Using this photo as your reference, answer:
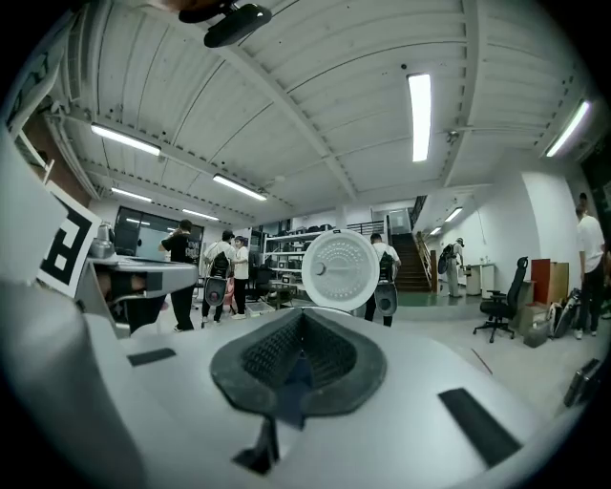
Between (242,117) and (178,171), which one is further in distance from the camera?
(178,171)

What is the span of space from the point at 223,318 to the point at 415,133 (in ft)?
13.005

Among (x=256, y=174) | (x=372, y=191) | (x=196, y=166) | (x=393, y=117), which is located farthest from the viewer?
(x=372, y=191)

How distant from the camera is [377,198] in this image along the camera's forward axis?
304.3 centimetres

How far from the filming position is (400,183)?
2.750m

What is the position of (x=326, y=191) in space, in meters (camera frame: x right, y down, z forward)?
(0.529, -1.124, 3.342)

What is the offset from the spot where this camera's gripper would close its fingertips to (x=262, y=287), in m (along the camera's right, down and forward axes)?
(-0.982, 1.072, 3.058)

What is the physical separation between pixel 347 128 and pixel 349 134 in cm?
11.3

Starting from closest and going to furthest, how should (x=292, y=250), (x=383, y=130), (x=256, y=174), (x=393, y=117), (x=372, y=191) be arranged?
(x=393, y=117) < (x=383, y=130) < (x=256, y=174) < (x=372, y=191) < (x=292, y=250)

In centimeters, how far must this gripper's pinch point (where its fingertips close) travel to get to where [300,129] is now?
196.0

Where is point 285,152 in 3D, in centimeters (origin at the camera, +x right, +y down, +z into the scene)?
(-30.9, -140.7, 214.6)

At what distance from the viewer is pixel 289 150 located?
83.17 inches

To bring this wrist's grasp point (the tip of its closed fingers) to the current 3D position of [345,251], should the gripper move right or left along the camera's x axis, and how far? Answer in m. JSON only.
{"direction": "right", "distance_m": 0.137}

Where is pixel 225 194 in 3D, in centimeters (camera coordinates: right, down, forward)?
(-209.5, -116.6, 346.0)

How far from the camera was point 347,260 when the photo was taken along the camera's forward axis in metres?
0.445

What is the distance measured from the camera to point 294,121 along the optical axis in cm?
139.7

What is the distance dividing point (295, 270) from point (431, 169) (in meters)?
3.627

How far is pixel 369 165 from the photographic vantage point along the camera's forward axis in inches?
92.13

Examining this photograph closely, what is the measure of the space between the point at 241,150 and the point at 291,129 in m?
0.935

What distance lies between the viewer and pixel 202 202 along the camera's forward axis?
3815 mm

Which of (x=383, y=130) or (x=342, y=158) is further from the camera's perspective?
(x=342, y=158)

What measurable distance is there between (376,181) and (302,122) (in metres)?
2.123

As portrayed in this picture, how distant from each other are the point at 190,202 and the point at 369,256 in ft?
15.907

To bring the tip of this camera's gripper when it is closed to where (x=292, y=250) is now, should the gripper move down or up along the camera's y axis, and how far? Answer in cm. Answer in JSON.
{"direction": "down", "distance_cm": 26.8}

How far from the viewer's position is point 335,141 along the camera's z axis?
189.3cm

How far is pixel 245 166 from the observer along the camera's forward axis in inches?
97.36

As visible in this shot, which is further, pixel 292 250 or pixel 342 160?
pixel 292 250
